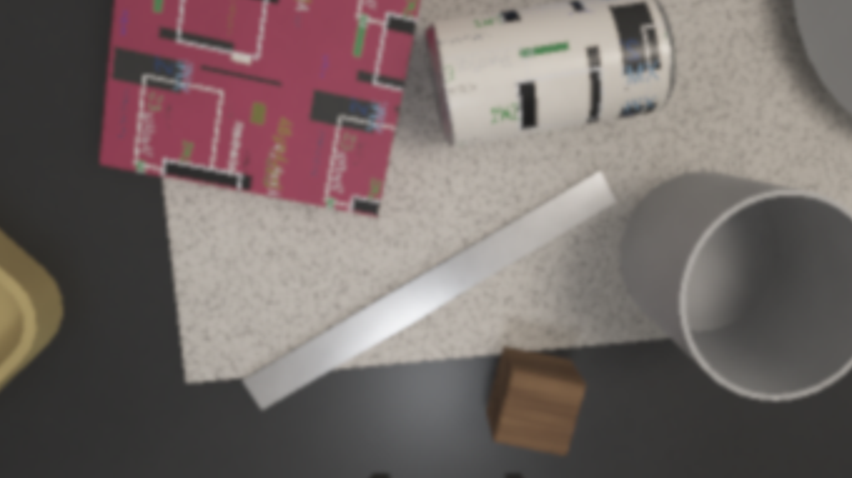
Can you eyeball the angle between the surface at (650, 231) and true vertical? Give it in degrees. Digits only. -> 1
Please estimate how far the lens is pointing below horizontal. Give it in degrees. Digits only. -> 80
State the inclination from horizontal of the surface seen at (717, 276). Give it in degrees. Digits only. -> 0
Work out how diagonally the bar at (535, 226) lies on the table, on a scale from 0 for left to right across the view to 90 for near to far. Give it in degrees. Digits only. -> 31
